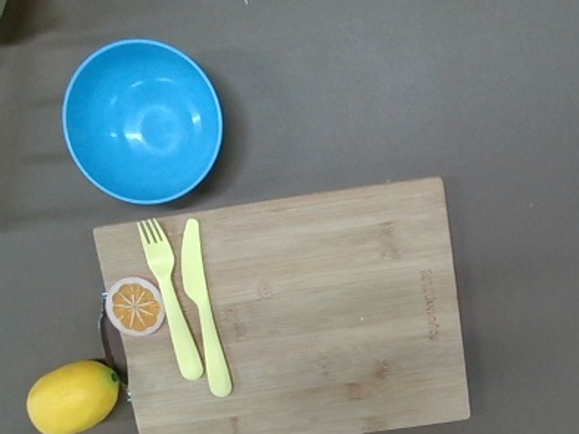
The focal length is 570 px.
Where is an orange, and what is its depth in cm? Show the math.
Location: (133, 300)
Endpoints: (127, 277), (141, 334)
Size in the image = √((141 − 127)² + (334 − 277)²) = 59 px
Physical size ≈ 5.6 cm
Depth = focal length × physical size ÷ size in the image = 570 × 5.6 ÷ 59 = 54.1 cm
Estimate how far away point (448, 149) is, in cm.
53.2
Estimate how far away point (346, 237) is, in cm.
53.4
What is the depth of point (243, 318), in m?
0.548
